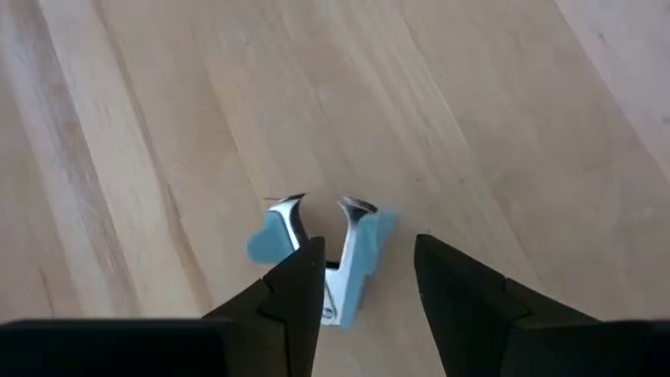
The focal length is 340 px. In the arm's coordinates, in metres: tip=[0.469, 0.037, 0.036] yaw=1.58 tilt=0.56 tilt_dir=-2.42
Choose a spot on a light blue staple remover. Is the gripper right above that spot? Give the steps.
Light blue staple remover: pixel (351, 274)
Spot straight below the gripper: (378, 246)
Gap right in the picture ≈ -0.011 m
Gap up in the picture ≈ -0.010 m
Picture right, in the arm's axes = (cos(yaw), sin(yaw)) = (cos(1.58), sin(1.58)) = (-0.009, 1.000)
Picture up, in the arm's axes = (-sin(yaw), cos(yaw)) = (-1.000, -0.009)
Move = gap right × picture right + gap up × picture up = -0.011 × (-0.009, 1.000) + (-0.010) × (-1.000, -0.009) = (0.010, -0.011) m
Goal = tip + move = (0.469, 0.037) + (0.010, -0.011) = (0.479, 0.026) m
Distance to move = √(0.010² + (-0.011)²) = 0.015 m
Lined up (within 0.02 m)? 0.015 < 0.02, so yes
